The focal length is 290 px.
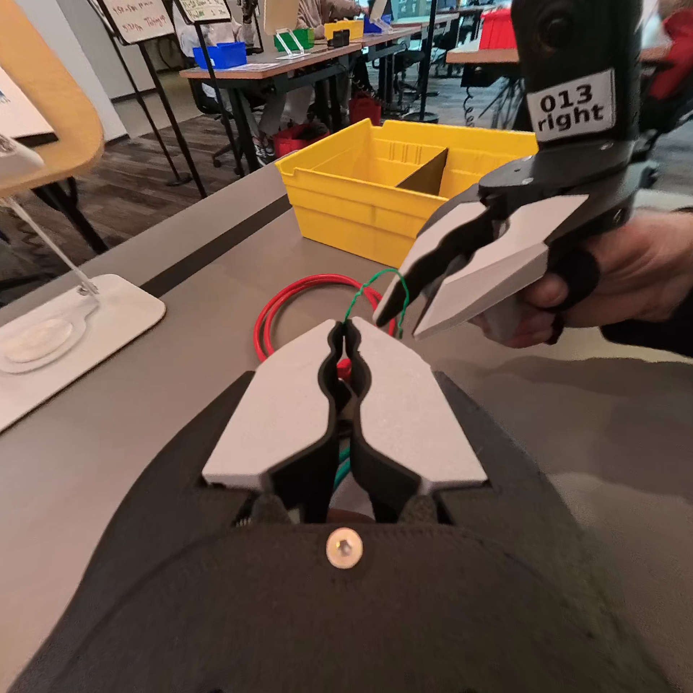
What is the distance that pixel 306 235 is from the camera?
434 mm

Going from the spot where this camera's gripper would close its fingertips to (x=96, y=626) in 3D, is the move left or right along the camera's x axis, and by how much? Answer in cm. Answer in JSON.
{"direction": "left", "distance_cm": 3.8}

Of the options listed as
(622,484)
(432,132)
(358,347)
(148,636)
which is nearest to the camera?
(148,636)

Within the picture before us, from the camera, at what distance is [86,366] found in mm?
301

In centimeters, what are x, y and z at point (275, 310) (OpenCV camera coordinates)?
(-8.0, -4.1, 32.8)

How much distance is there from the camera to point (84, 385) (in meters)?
0.291

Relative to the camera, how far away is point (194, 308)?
13.95 inches

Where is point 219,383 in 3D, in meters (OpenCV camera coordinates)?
(-0.122, 0.036, 0.280)

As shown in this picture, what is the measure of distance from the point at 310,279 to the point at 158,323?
0.186 meters

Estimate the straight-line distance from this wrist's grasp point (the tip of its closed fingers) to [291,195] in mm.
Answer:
320

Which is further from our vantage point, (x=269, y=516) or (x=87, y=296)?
(x=87, y=296)

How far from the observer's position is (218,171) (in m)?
2.752

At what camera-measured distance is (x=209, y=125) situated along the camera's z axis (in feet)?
12.973

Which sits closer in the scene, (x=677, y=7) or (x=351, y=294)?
(x=351, y=294)

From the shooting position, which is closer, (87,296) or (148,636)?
(148,636)

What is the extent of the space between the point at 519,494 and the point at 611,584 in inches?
7.44

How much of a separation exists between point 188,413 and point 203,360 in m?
0.062

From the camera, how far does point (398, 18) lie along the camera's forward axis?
4.565m

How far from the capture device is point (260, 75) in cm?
170.5

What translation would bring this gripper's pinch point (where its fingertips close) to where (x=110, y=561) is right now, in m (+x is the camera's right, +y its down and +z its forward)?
(-0.042, 0.048, -0.092)

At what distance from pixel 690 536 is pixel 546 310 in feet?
0.566

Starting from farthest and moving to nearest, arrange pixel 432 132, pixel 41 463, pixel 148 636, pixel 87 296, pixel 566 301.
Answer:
1. pixel 432 132
2. pixel 87 296
3. pixel 41 463
4. pixel 566 301
5. pixel 148 636

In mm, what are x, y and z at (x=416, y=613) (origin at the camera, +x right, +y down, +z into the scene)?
(10, 39, 42)

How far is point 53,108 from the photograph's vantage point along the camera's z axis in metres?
0.243

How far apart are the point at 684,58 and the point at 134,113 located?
5.449 metres

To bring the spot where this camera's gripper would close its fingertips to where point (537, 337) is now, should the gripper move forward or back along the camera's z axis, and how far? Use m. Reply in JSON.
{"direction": "forward", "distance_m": 0.052}

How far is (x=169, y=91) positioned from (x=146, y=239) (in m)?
6.008
